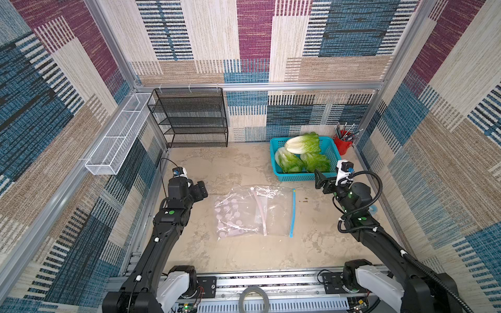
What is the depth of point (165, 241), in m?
0.503
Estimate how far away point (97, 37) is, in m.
0.737
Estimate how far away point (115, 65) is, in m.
0.837
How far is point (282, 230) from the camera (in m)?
0.882
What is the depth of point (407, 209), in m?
0.858
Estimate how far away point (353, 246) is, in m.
0.842
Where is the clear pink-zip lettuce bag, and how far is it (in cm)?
(242, 210), 93.0 cm
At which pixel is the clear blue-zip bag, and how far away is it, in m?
(276, 206), 0.963 m
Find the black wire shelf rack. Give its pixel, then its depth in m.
(190, 116), 1.113 m
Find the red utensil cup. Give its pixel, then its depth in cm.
(341, 142), 108.8 cm
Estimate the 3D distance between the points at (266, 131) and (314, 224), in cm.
59.9
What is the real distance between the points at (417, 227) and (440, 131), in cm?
39.4
